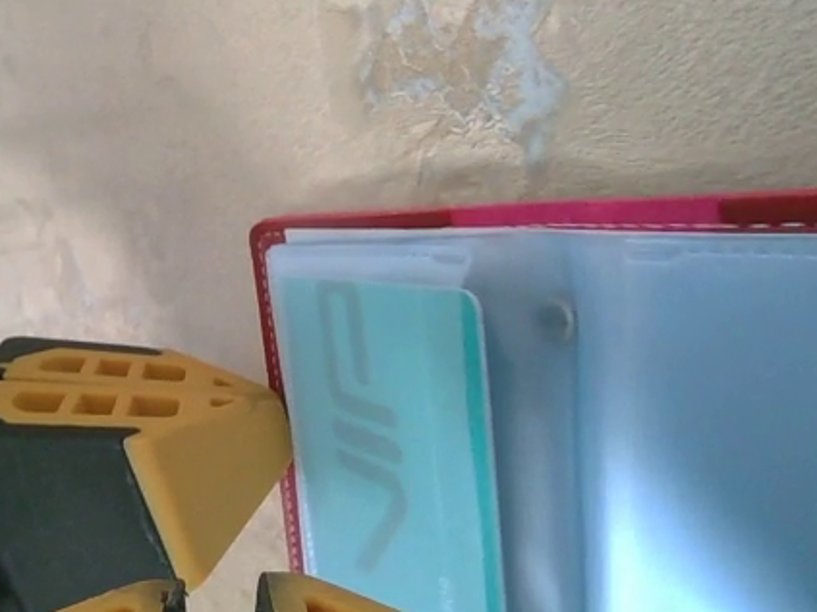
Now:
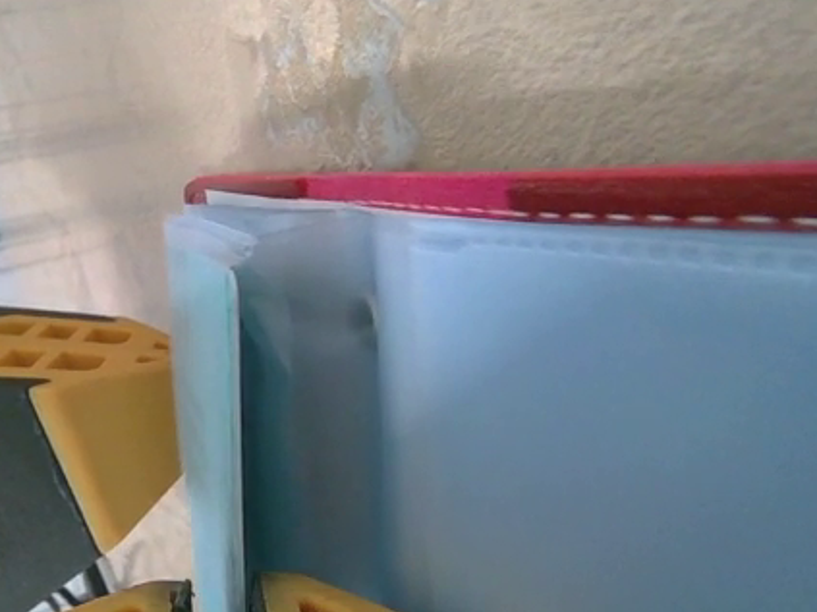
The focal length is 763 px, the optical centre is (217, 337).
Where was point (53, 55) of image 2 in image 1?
[53, 36]
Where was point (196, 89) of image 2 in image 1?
[269, 60]
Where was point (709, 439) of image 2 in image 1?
out of view
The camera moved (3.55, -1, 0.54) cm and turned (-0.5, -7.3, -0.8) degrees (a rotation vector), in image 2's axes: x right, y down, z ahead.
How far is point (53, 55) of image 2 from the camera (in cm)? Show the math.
Same point in image 1: (53, 36)
Lens distortion: small
Corrected for the turn = (53, 36) rotated by (0.5, 7.3, 0.8) degrees = (156, 32)
Parallax in x = 156 − 53 = 103 px
Pixels from centre = 156 − 217 = -61 px
Depth = (focal length × move right − pixels from centre × move ahead) ÷ parallax = (763 × 3.55 − (-61) × 0.54) ÷ 103 = (2708.65 − (-32.94)) ÷ 103 = 2741.59 ÷ 103 = 26.6 cm
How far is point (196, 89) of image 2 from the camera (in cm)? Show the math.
Same point in image 1: (269, 60)
Lens distortion: small
Corrected for the turn = (269, 60) rotated by (0.5, 7.3, 0.8) degrees = (372, 49)
Parallax in x = 372 − 196 = 176 px
Pixels from centre = 372 − 217 = 155 px
Depth = (focal length × move right − pixels from centre × move ahead) ÷ parallax = (763 × 3.55 − 155 × 0.54) ÷ 176 = (2708.65 − 83.7) ÷ 176 = 2624.95 ÷ 176 = 14.9 cm
